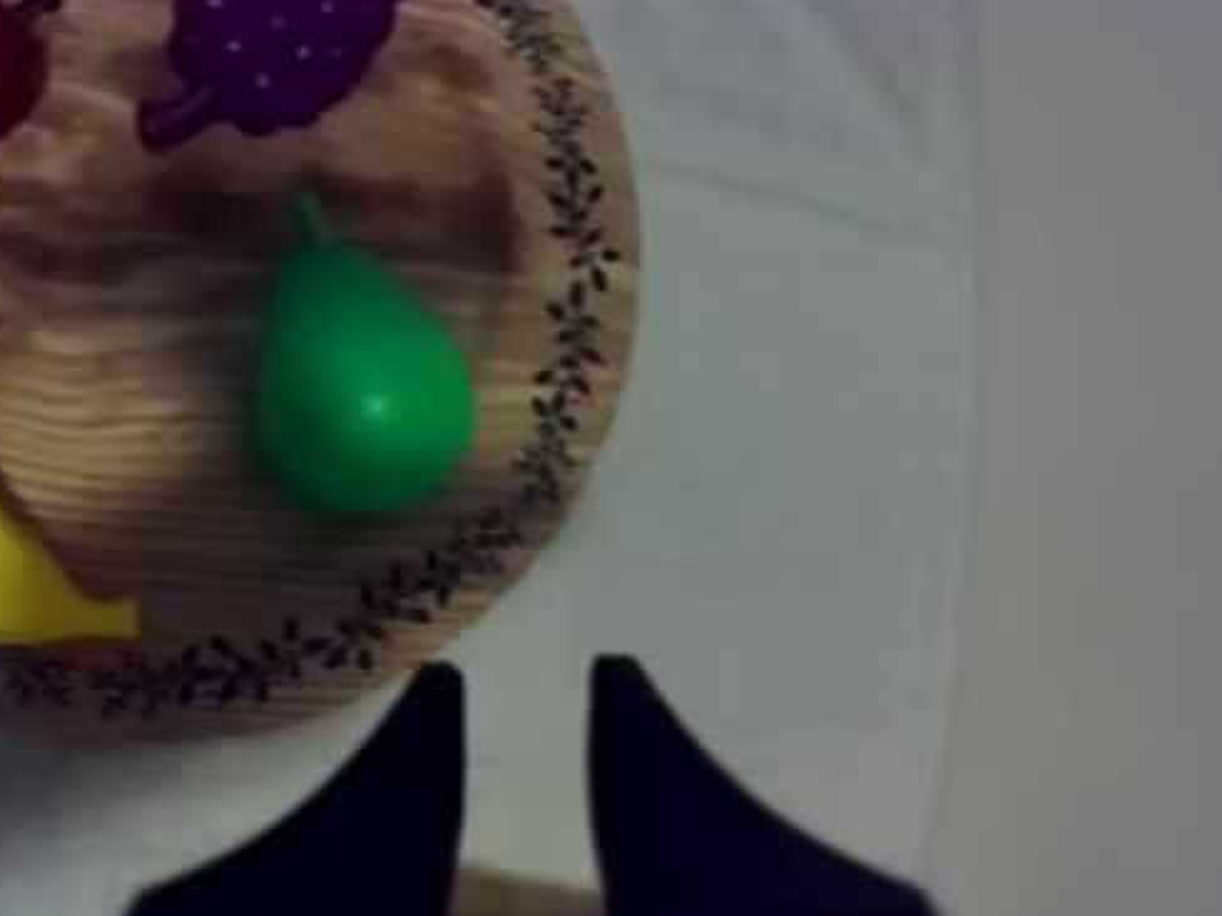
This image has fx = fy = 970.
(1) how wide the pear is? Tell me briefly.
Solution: Looks like 7.0 cm.
